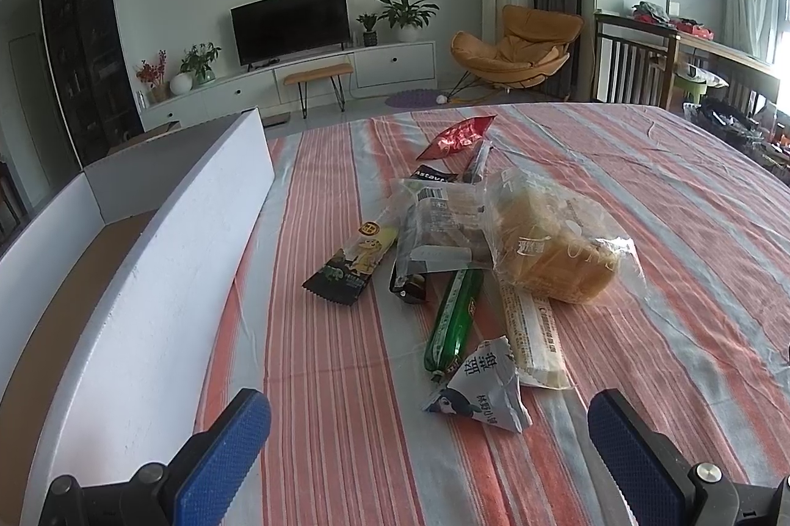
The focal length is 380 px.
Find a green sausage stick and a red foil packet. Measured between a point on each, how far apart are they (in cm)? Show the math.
Green sausage stick: at (453, 319), depth ≈ 24.5 cm
Red foil packet: at (458, 135), depth ≈ 46.6 cm
Offset in the image plane ≈ 21.8 cm
Depth offset = 46.6 - 24.5 = 22.1 cm
Total distance = sqrt(offset in the image plane^2 + depth offset^2) = sqrt(21.8^2 + 22.1^2) = 31.0 cm
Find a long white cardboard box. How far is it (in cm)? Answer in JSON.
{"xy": [116, 279], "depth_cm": 16.5}
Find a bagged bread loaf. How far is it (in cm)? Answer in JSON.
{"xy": [554, 244], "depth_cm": 22.6}
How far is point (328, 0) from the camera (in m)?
2.14
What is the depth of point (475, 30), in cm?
250.4
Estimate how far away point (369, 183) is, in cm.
42.5
